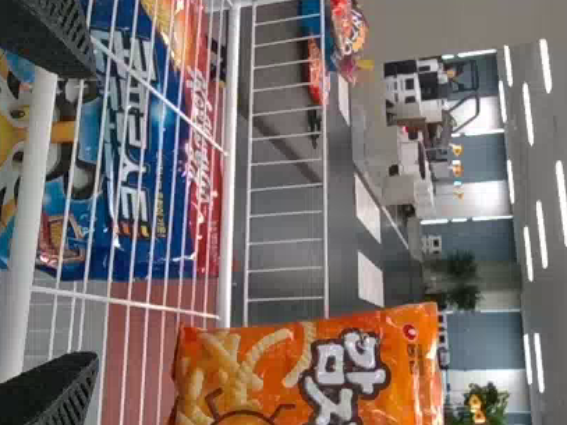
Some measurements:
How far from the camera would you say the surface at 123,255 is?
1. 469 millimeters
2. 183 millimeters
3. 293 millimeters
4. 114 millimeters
1.
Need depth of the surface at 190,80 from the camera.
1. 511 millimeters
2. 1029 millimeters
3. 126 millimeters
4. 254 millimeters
1.
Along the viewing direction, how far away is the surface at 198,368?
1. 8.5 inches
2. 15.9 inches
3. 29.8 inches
2.
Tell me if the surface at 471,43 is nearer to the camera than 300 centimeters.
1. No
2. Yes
2.
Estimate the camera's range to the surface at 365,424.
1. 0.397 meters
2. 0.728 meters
1.
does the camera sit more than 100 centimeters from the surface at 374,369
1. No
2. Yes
1.
